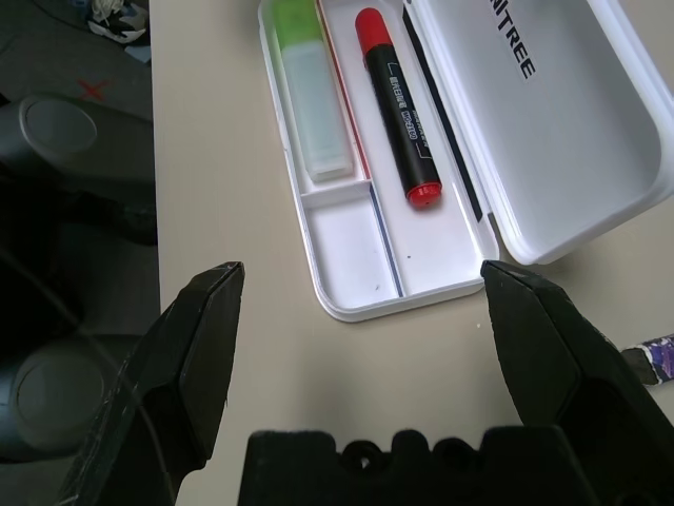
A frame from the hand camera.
[request] Next: the spot at (x=157, y=70) or the spot at (x=517, y=119), which is closer to the camera?
[reply] The spot at (x=517, y=119)
[request] Does the spot at (x=379, y=439) lie farther from the camera than the spot at (x=515, y=447)?
[reply] Yes
[request] Please report the distance between the lens and the spot at (x=394, y=122). A rough figure will do. Spell it out.
[reply] Two hundred fifteen millimetres
[request] What depth does the camera see the spot at (x=348, y=190) at? A rough figure will do. Spell it out.
[reply] Two hundred eight millimetres
[request] From the camera, how far is the spot at (x=370, y=349)? A rough figure will do. Spell it out.
[reply] One hundred ninety-two millimetres
